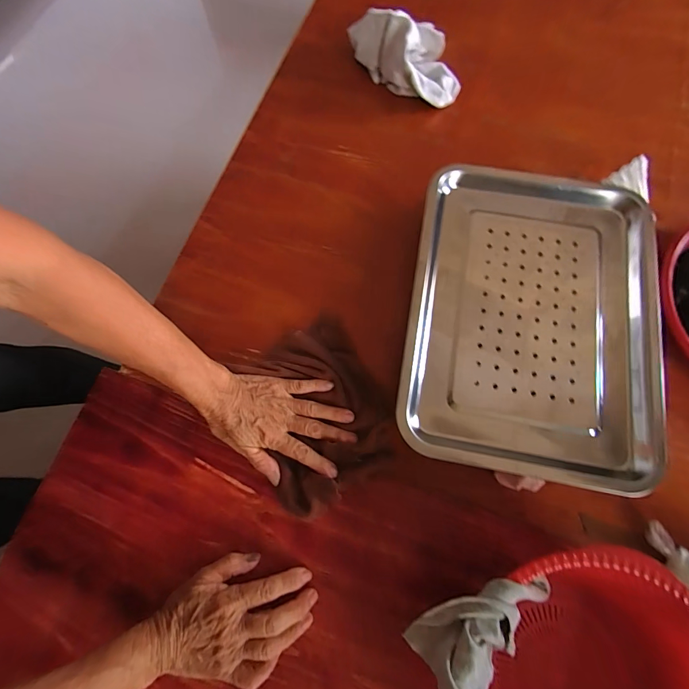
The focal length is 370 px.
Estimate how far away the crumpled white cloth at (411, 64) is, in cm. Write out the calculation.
Edge pixels: (347, 34), (460, 84)
Physical size ~ 17.8 cm
Size in pixels = sqrt((460 - 347)**2 + (84 - 34)**2) = 124 px
Distance = focal length * physical size / size in pixels = 370 * 17.8 / 124 = 53.1 cm
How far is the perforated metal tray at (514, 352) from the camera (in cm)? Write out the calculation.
Edge pixels: (530, 173), (530, 488)
Physical size ~ 36.4 cm
Size in pixels = 488 - 173 = 315 px
Distance = focal length * physical size / size in pixels = 370 * 36.4 / 315 = 42.8 cm
